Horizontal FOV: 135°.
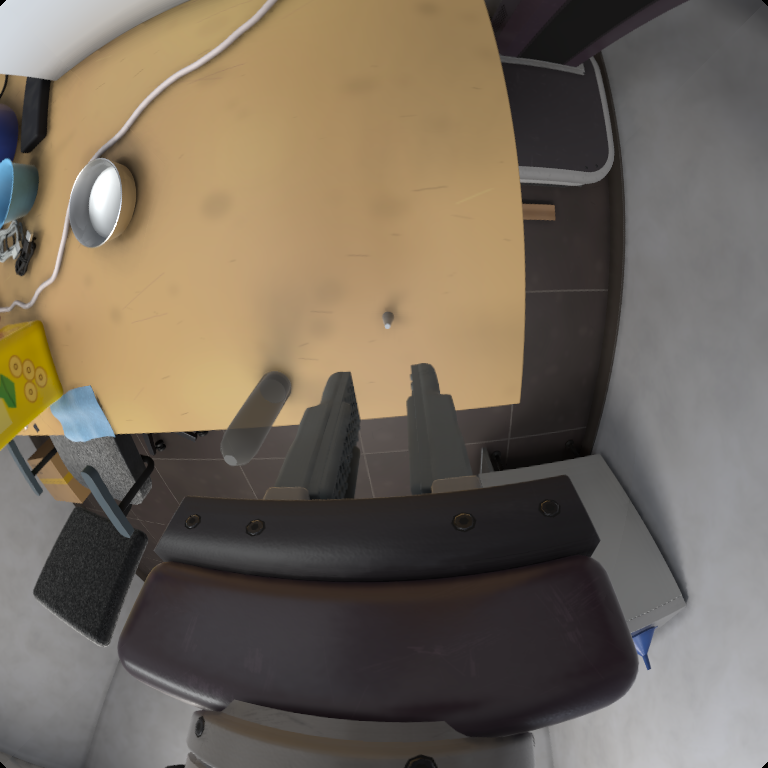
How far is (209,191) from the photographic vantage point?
0.705 feet

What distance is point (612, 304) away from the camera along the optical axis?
928 millimetres

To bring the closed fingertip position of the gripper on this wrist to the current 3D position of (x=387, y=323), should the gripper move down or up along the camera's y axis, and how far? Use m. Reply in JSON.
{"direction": "up", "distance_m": 0.051}

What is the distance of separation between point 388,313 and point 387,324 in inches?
0.82

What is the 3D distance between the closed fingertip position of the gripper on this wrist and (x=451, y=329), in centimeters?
14.0

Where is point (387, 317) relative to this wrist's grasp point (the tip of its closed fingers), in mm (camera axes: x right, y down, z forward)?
(3, -57, 101)

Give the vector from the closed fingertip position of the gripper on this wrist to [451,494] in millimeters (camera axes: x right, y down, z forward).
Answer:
(14, 18, -89)

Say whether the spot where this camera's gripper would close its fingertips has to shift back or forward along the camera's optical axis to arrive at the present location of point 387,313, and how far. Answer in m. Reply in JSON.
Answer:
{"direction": "forward", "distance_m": 0.108}

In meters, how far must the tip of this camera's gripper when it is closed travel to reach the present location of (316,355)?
0.149

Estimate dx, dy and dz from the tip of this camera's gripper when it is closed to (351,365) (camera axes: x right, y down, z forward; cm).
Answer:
(-2.9, -2.1, 13.6)

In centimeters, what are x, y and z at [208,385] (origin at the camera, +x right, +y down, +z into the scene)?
(-18.3, 0.2, 30.5)

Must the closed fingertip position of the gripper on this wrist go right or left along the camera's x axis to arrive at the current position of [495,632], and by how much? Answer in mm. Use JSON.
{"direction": "right", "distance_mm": 16}

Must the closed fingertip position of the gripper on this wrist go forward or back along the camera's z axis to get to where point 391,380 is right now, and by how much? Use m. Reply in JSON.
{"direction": "forward", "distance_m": 0.142}

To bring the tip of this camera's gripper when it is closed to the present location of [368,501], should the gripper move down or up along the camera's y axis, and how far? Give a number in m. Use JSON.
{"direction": "down", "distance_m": 0.020}

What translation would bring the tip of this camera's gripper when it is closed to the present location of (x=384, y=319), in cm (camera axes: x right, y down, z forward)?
(0.0, -5.6, 10.1)

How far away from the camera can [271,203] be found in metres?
0.223

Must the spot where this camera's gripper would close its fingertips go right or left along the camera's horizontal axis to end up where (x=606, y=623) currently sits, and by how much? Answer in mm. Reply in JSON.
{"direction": "right", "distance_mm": 34}

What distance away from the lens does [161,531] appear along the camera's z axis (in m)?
1.778
